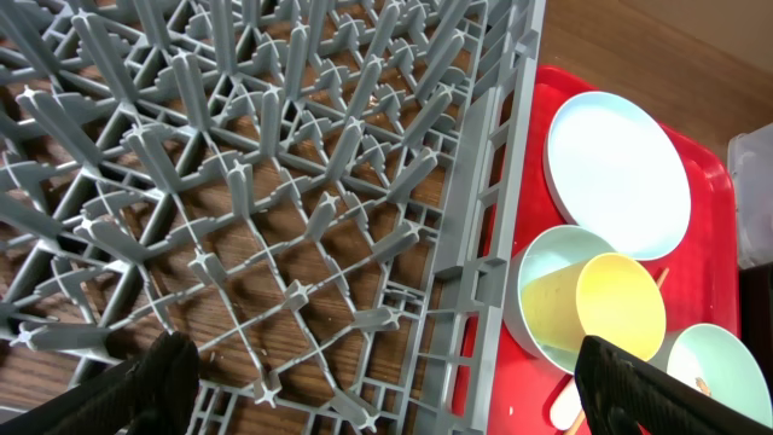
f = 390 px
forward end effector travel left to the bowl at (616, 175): 0.324 m
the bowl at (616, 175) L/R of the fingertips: Right
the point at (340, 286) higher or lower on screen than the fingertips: Higher
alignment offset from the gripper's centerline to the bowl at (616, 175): Right 0.245 m, then down 0.070 m
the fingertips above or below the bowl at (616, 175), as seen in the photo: Below
